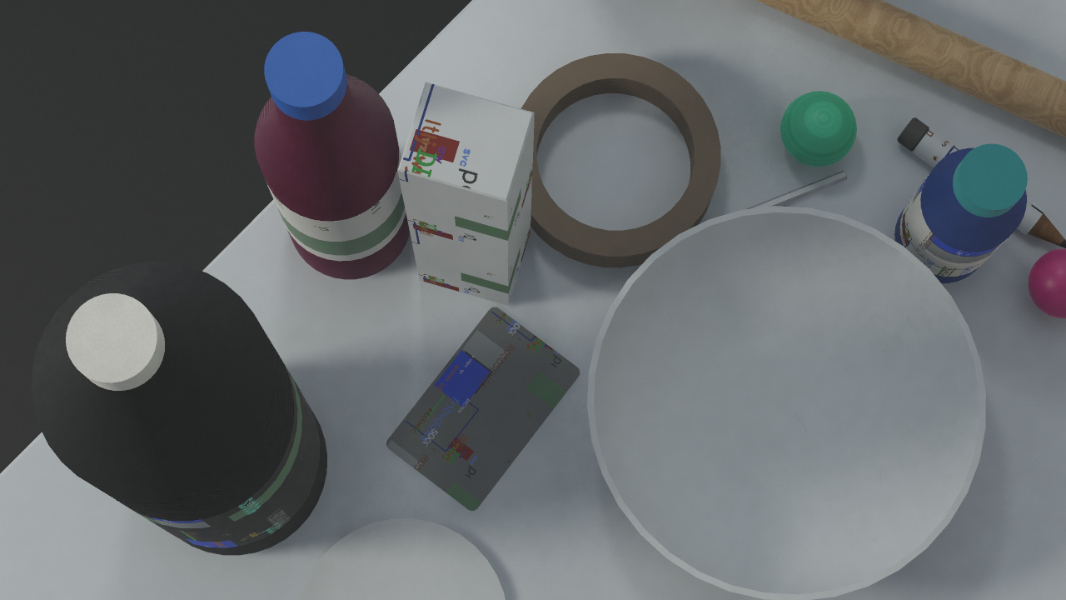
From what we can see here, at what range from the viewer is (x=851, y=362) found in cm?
99.5

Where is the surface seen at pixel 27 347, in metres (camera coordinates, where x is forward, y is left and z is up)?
(1.619, 0.394, -0.037)

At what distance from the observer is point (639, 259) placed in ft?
3.27

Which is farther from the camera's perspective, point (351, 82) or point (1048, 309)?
point (1048, 309)

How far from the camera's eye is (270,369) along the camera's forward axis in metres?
0.76

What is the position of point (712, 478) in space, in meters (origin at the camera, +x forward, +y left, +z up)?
(0.982, -0.085, -0.085)

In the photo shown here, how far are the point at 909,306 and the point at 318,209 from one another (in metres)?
0.29

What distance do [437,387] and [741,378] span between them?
14.6 cm

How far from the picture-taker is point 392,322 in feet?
3.29

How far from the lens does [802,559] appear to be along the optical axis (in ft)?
3.14

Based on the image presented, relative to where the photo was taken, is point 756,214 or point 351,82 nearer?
point 351,82

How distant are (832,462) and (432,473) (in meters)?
0.19

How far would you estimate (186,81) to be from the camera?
1.67m

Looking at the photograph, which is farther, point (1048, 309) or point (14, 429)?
point (14, 429)

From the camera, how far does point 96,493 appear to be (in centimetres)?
98.3

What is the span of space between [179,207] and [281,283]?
2.170 ft

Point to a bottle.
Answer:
(964,210)

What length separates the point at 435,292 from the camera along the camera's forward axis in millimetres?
1005
